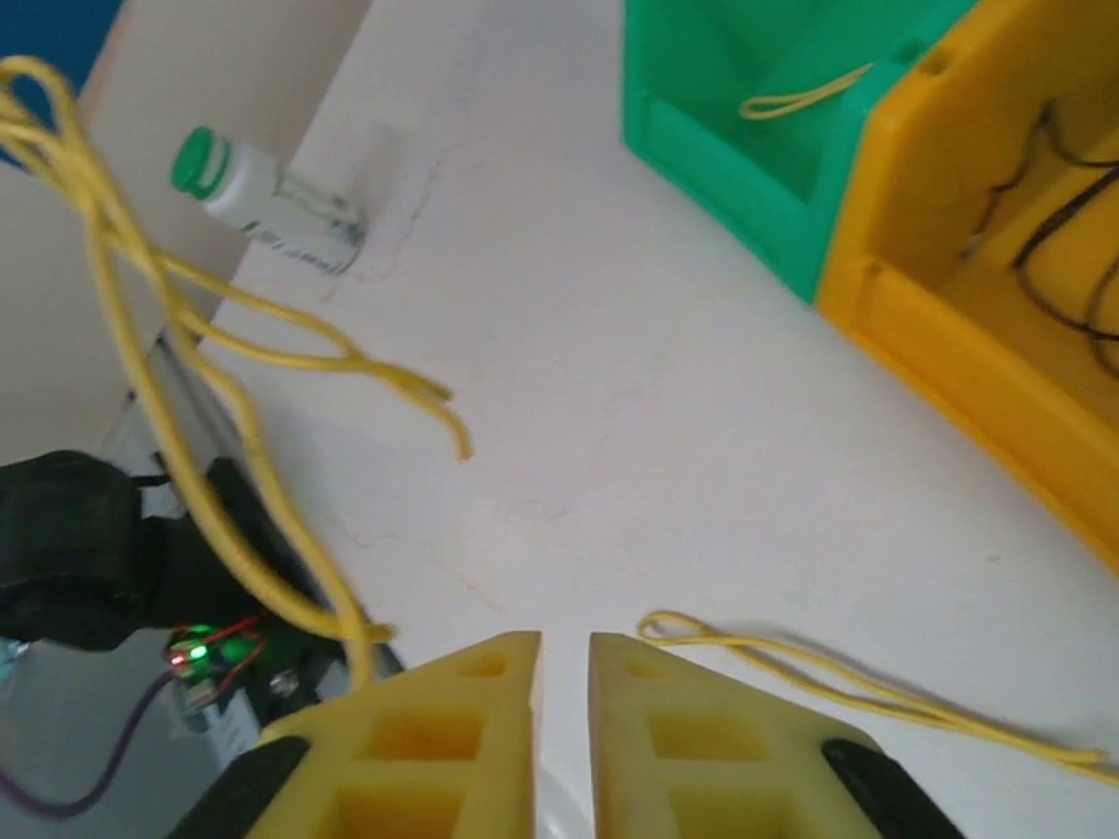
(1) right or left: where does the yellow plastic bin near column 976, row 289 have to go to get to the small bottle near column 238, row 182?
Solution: left
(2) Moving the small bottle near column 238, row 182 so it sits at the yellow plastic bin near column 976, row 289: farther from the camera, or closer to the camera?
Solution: closer
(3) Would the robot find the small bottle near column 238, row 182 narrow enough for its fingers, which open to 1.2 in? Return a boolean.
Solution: False
